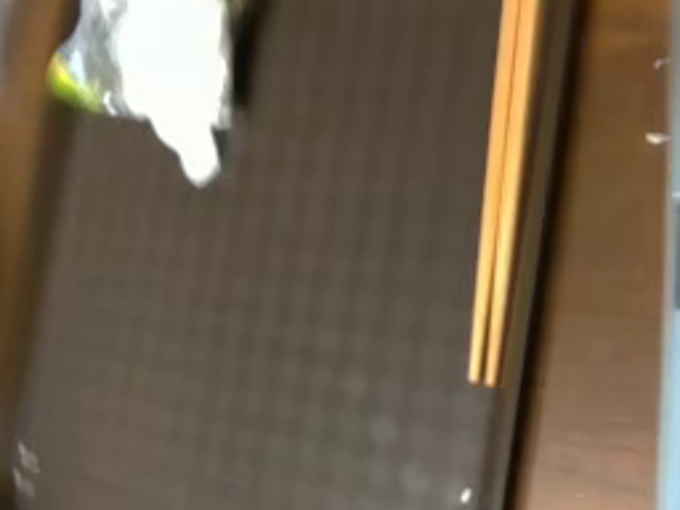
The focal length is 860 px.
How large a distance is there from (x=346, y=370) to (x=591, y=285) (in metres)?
0.12

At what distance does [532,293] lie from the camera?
0.35 meters

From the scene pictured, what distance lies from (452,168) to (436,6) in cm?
7.6

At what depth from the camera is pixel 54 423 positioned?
0.48m

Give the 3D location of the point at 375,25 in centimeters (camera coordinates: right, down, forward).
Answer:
(1.7, -10.8, 40.6)

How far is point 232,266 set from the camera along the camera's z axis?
1.410 feet

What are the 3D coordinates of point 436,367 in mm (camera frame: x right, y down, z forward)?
(41, 48, 369)

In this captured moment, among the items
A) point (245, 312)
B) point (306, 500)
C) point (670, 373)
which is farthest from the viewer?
point (245, 312)

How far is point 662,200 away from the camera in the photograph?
333 millimetres

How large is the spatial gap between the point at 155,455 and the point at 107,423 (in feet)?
0.12

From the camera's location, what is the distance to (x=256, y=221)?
0.42 m

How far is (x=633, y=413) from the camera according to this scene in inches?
12.94

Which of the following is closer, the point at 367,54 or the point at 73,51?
the point at 367,54

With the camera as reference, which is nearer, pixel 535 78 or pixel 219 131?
pixel 535 78

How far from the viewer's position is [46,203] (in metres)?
0.50

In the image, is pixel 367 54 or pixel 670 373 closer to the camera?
pixel 670 373

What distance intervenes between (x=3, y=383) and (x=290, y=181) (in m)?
0.23

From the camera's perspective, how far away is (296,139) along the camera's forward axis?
42.1 centimetres

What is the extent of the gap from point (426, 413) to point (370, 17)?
0.18 meters

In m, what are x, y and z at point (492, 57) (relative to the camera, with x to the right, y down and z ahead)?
(0.066, -0.085, 0.375)

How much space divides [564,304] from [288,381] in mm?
134

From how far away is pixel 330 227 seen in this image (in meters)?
0.40

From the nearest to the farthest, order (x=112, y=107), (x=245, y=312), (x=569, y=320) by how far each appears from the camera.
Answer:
(x=569, y=320)
(x=245, y=312)
(x=112, y=107)
